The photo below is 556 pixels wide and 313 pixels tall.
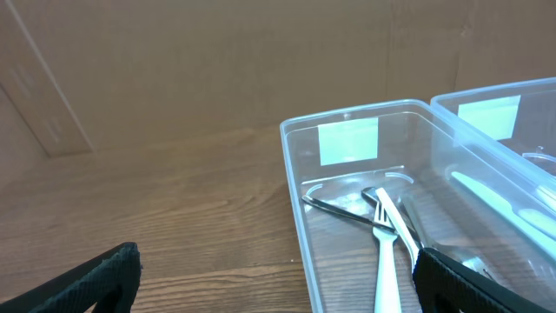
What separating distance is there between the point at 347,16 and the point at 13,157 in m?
0.725

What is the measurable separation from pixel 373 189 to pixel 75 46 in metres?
0.595

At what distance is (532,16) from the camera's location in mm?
529

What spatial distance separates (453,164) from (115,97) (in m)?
0.611

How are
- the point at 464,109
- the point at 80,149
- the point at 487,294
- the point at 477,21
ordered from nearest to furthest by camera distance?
the point at 487,294 → the point at 464,109 → the point at 477,21 → the point at 80,149

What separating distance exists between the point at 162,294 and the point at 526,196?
0.340 m

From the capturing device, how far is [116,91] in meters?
0.576

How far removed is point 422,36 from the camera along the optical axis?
540 millimetres

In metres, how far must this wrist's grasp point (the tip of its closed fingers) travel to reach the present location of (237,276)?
0.219

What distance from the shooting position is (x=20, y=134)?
1.962ft

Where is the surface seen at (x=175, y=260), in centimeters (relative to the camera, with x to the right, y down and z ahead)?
(-11.8, 11.8, 32.2)

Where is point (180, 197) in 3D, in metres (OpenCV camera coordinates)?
(-0.150, 0.061, 0.430)

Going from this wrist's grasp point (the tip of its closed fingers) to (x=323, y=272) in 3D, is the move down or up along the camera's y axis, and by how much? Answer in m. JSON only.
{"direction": "down", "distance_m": 0.080}

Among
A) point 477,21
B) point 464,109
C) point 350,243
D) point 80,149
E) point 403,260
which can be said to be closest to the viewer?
point 403,260

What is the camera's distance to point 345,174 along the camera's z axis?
0.408 m

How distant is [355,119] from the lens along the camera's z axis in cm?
37.2

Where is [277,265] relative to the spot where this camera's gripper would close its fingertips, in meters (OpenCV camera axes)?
(0.000, 0.079, 0.199)

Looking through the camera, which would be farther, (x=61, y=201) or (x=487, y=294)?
(x=61, y=201)

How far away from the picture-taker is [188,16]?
1.675 ft

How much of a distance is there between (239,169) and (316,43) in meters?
0.286

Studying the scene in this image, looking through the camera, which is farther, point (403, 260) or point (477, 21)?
point (477, 21)

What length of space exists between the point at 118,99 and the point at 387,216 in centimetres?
56.1

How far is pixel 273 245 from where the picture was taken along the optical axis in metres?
0.319

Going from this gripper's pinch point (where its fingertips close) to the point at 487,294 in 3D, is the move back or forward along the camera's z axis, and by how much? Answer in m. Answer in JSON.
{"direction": "back", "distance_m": 0.032}

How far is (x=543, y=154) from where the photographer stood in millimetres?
386

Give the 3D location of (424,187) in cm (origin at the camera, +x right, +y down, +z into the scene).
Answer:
(18.9, 3.9, 36.4)

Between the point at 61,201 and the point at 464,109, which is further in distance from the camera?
the point at 61,201
